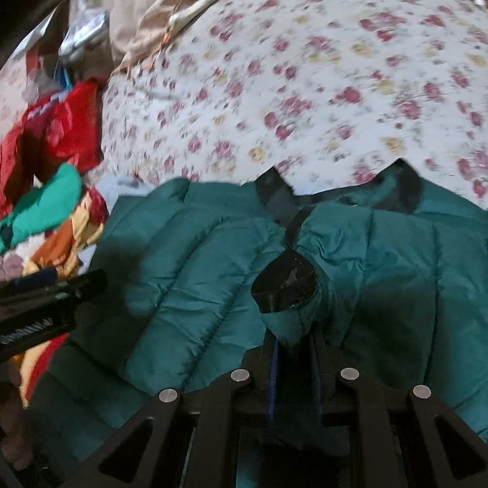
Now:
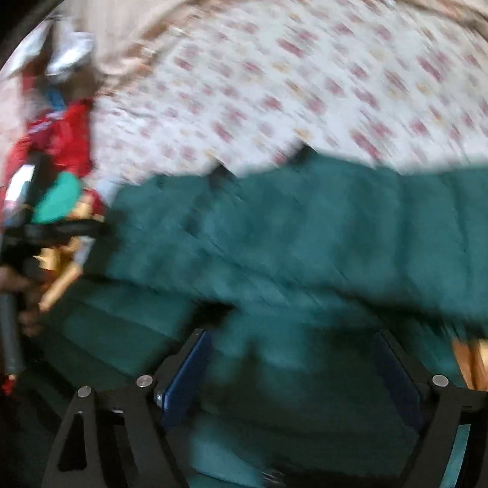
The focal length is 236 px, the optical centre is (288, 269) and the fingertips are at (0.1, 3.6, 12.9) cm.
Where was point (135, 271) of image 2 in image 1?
[150, 377]
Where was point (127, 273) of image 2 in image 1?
[137, 376]
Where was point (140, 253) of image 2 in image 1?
[156, 340]
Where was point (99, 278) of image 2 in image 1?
[105, 369]
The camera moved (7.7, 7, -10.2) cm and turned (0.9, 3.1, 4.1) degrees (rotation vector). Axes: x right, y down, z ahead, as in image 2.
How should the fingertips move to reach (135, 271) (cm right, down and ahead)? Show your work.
Same point in image 1: (150, 377)
Lens distortion: too large to triangulate
Estimated depth ~ 21.1 cm
Right of the camera ~ -16.1 cm
Down from the camera ~ 0.2 cm
From the fingertips = (right, down, depth) - fingertips = (-16.1, 0.2, 21.1) - (0.1, 3.6, 12.9) = (-16.2, -3.4, 8.2) cm
Between the fingers? no
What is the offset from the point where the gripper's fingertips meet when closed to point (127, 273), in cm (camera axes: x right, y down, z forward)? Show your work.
Same point in image 1: (137, 376)
Lens distortion: too large to triangulate
Estimated depth ~ 20.9 cm
Right of the camera ~ -17.2 cm
Down from the camera ~ 0.4 cm
From the fingertips = (right, down, depth) - fingertips = (-17.2, 0.4, 20.9) - (0.1, 3.6, 12.9) = (-17.3, -3.2, 8.0) cm
Between the fingers? no
